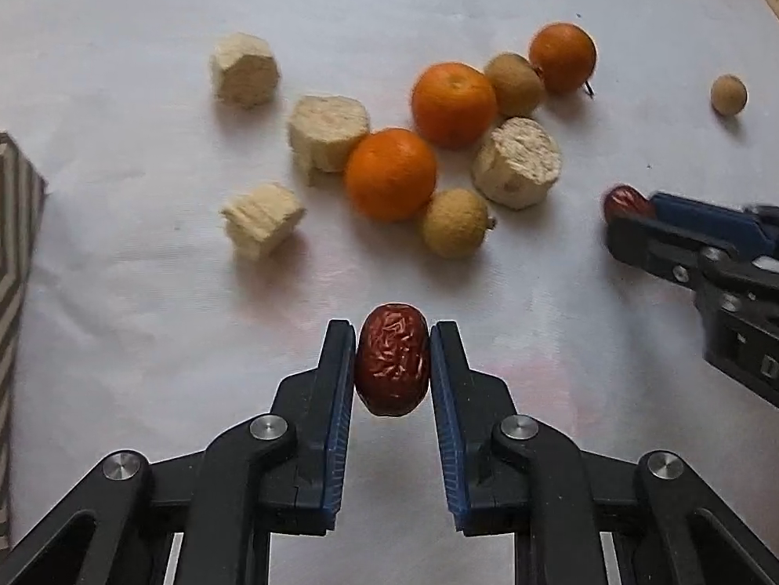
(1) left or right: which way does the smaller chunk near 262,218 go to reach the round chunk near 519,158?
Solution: right
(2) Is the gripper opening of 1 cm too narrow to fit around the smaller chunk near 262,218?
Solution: yes
